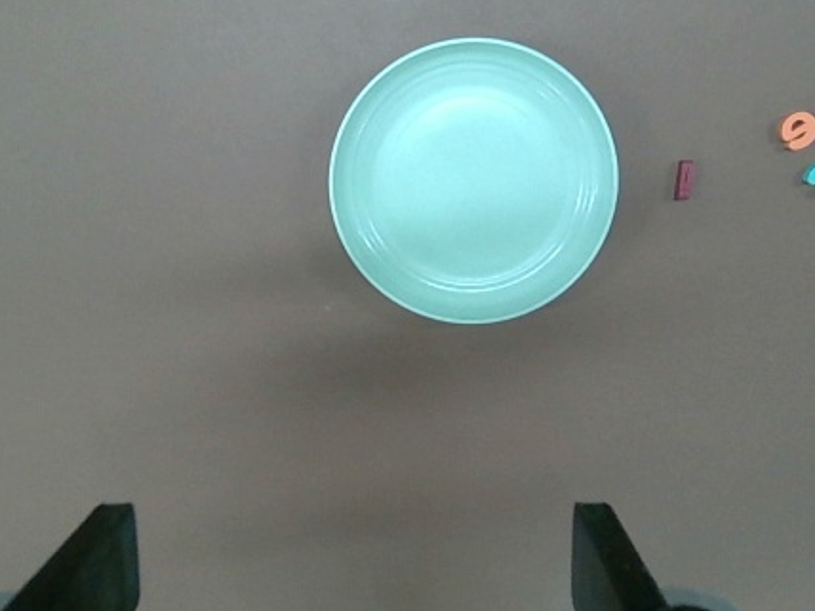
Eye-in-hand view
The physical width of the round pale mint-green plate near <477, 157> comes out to 19.7 centimetres.
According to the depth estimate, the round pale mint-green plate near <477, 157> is 52.1 centimetres from the camera.
